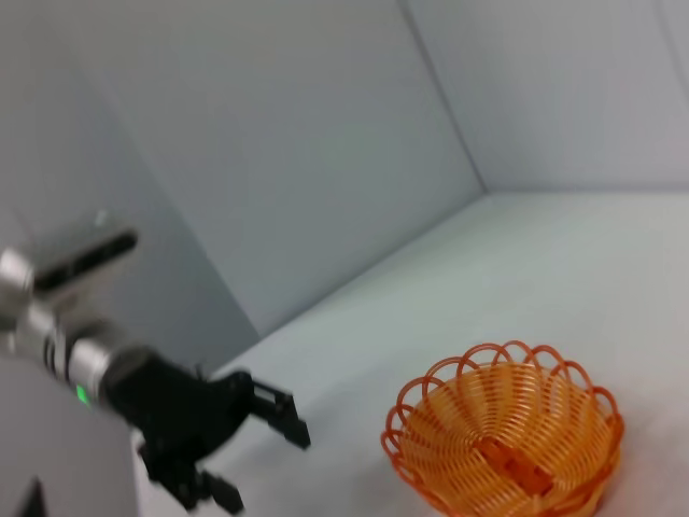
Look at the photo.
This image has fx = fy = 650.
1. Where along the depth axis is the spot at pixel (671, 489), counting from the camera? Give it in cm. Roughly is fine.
32 centimetres
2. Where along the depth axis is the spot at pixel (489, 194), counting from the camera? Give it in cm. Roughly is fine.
95 centimetres
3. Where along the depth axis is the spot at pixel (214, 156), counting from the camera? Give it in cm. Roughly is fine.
82 centimetres
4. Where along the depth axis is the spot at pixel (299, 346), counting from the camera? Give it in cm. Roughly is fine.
76 centimetres
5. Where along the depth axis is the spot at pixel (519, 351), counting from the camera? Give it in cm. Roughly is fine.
50 centimetres
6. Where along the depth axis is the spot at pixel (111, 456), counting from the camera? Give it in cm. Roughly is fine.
100 centimetres
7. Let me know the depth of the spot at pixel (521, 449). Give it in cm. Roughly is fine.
39 centimetres
